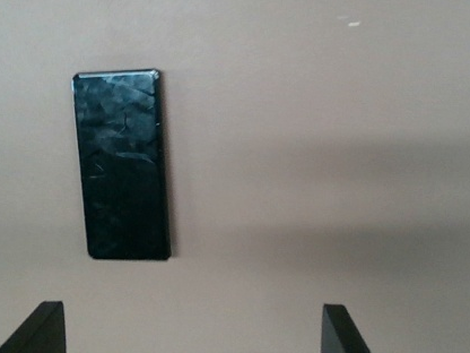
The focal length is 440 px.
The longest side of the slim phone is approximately 15.8 centimeters.
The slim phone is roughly 7.3 centimeters across.
